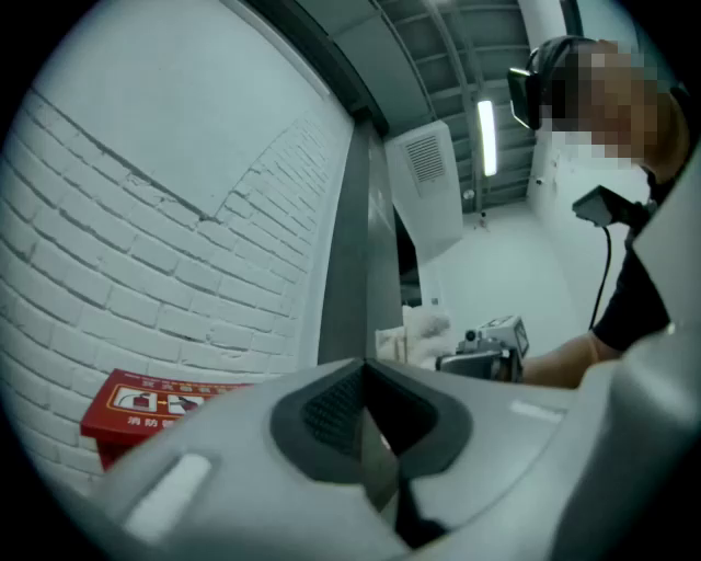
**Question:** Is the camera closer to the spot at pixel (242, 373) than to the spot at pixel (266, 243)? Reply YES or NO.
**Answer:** YES

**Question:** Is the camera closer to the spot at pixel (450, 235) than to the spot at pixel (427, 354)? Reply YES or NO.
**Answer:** NO

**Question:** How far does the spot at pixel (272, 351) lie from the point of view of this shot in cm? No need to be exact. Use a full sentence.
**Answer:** Measured from the camera, the spot at pixel (272, 351) is 46 centimeters away.

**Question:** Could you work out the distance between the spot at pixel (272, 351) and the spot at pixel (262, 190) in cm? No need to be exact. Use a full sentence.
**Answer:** The distance separating the spot at pixel (272, 351) and the spot at pixel (262, 190) is roughly 55 centimeters.

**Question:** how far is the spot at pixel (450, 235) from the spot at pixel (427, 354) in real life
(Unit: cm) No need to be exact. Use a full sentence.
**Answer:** Taking depth into account, the spot at pixel (427, 354) and the spot at pixel (450, 235) are 344 centimeters apart.

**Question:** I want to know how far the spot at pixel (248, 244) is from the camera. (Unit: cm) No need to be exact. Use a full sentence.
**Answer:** Measured from the camera, the spot at pixel (248, 244) is 45 centimeters away.

